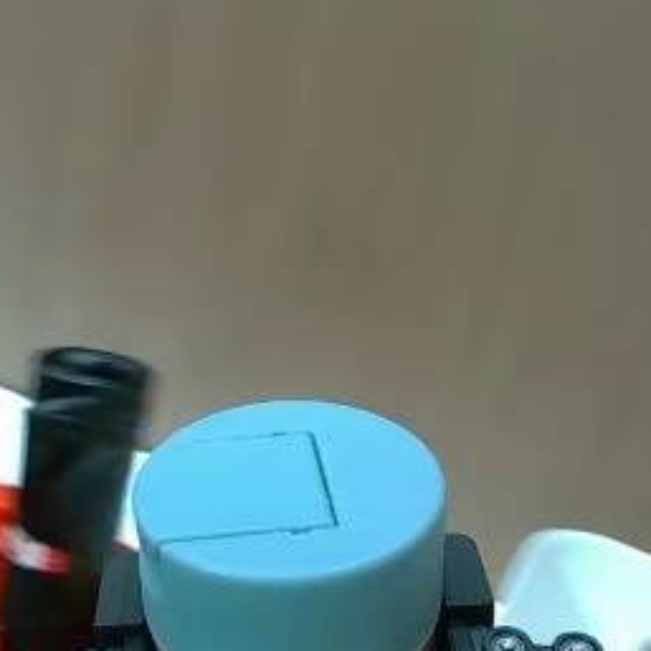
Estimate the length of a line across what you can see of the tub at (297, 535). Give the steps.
Real size ≈ 4.0 cm
Opposite edges: (148, 610), (441, 583)
Apparent size = √((441 - 148)² + (610 - 583)²) = 294 px
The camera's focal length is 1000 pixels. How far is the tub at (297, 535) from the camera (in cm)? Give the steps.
Distance = focal length · real size / apparent size = 1000 · 4.0 / 294 = 13.6 cm
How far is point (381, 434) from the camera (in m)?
0.146
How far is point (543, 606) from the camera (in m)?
0.410
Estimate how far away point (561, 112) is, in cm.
44.0
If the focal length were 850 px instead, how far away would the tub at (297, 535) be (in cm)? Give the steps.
Distance = focal length · real size / apparent size = 850 · 4.0 / 294 = 11.6 cm
